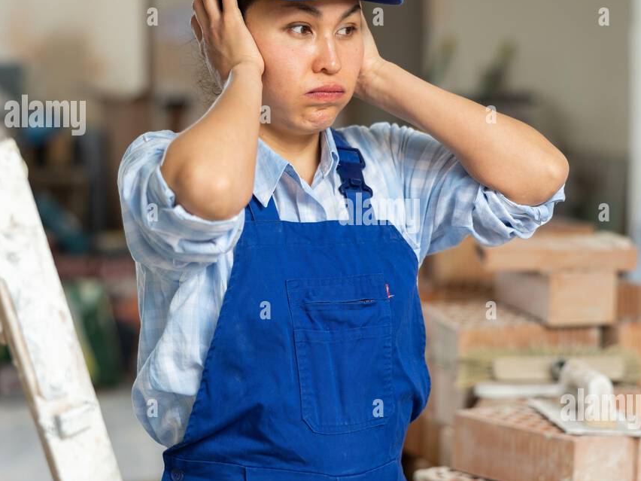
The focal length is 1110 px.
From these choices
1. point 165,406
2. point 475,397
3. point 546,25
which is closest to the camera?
point 165,406

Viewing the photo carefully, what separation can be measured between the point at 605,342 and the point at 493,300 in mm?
387

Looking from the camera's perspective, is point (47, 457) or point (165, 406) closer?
point (47, 457)

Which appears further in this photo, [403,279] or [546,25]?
[546,25]

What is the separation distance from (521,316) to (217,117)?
1.69m

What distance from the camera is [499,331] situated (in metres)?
2.86

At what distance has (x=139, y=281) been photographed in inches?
69.3

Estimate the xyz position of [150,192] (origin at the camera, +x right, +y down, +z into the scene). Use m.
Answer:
(-0.23, -0.06, 1.49)

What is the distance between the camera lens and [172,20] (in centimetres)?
780

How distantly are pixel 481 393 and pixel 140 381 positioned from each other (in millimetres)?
1237

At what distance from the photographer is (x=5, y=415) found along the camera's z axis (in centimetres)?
600

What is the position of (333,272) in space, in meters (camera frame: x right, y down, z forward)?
(0.02, 0.05, 1.68)

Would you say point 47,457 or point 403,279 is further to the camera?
point 403,279

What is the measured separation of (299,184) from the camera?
1.78 m

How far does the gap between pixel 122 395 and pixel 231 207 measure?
512 centimetres

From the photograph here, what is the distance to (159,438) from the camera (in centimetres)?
175

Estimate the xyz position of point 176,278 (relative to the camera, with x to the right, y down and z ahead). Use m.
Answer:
(-0.21, 0.06, 1.65)

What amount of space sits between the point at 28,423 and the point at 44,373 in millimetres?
4702

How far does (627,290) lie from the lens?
10.3 ft

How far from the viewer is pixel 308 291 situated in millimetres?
1653

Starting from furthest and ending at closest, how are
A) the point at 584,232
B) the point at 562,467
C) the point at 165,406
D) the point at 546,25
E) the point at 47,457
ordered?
the point at 546,25
the point at 584,232
the point at 562,467
the point at 165,406
the point at 47,457

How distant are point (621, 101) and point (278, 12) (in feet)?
16.6

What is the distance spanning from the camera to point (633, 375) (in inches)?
109
